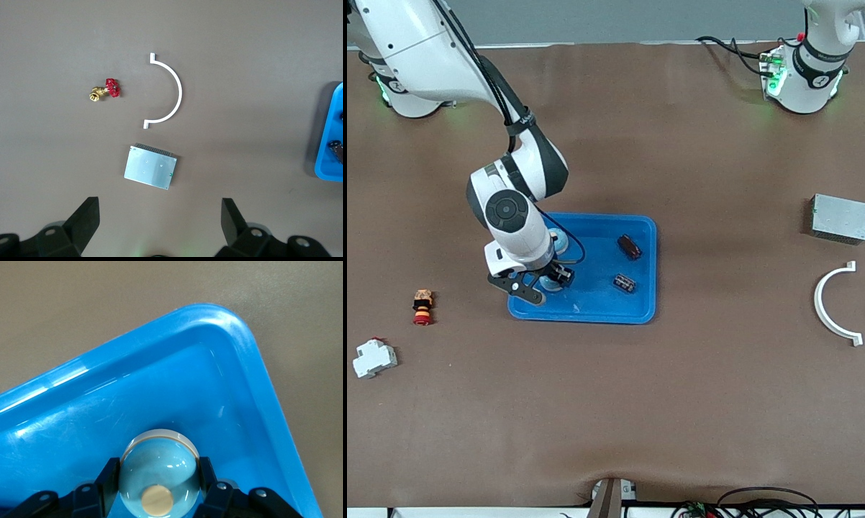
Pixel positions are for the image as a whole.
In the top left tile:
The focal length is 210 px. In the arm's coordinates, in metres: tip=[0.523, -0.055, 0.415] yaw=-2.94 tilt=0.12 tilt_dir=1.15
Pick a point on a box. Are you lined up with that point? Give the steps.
Box: pixel (150, 173)
Where the gripper would land: (179, 125)
Gap right in the picture ~ -0.082 m
Gap up in the picture ~ -0.131 m
Picture right, in the arm's axes = (cos(yaw), sin(yaw)) = (cos(-2.94), sin(-2.94)) = (-0.980, -0.200)
Picture up, in the arm's axes = (-sin(yaw), cos(yaw)) = (0.200, -0.980)
Move = gap right * picture right + gap up * picture up = -0.082 * (-0.980, -0.200) + (-0.131) * (0.200, -0.980) = (0.054, 0.145) m
New position = tip + move = (0.523, -0.055) + (0.054, 0.145) = (0.577, 0.090) m
Length of the move = sqrt(0.054**2 + 0.145**2) = 0.155 m
Lined up (within 0.02 m)? 0.155 >= 0.02, so no
